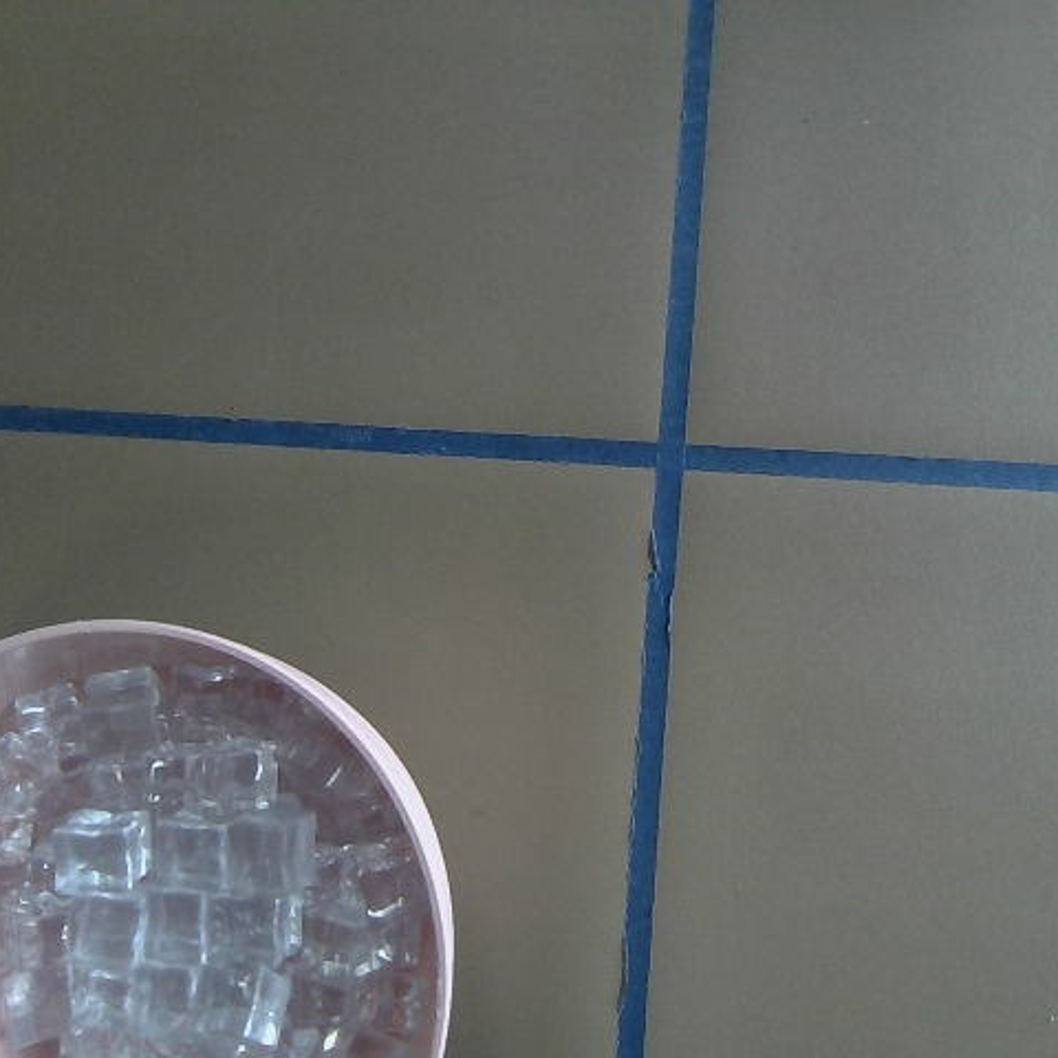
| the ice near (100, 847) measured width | 1.2 in |
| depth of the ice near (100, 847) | 13.2 in |
